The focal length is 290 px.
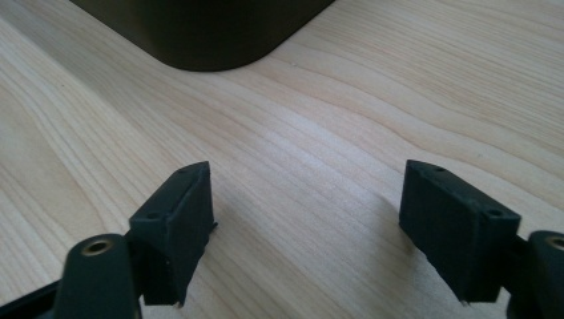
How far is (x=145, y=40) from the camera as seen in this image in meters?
0.138

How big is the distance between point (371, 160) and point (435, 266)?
0.051m

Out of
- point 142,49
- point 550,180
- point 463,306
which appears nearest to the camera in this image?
point 463,306

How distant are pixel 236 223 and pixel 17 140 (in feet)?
0.336

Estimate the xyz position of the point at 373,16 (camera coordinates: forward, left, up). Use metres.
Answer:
(0.163, -0.052, 0.081)

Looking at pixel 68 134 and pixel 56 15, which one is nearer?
pixel 68 134

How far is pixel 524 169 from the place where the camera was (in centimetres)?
11.3

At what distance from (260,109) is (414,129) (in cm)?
6.7

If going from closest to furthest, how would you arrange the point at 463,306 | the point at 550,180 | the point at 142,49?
the point at 463,306
the point at 550,180
the point at 142,49

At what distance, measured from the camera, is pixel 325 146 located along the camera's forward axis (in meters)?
0.119

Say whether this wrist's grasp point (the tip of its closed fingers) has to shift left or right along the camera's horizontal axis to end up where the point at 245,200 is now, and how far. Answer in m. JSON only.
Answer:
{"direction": "left", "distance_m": 0.022}

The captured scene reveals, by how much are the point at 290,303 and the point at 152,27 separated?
0.405 ft

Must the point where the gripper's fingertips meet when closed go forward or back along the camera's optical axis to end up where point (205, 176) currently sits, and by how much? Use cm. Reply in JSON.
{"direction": "back", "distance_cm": 3.0}

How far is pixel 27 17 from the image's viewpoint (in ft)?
0.539

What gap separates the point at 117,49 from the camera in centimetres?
15.0

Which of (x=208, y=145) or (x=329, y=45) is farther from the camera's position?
(x=329, y=45)

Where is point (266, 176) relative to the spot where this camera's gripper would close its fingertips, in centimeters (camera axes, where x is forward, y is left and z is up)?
(0.0, 1.5, 0.0)

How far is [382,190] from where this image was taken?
109 mm

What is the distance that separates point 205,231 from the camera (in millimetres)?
81

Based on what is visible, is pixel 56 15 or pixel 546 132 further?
pixel 56 15

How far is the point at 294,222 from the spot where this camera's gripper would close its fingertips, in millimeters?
19

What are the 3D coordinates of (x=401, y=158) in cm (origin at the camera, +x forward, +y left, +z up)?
(11.6, -4.8, 0.0)

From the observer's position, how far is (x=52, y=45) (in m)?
0.152

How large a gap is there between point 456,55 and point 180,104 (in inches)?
5.48

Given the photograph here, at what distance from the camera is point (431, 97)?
5.21 inches

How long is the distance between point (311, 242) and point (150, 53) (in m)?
0.121

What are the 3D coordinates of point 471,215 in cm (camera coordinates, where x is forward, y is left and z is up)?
(6.1, -4.0, -1.2)
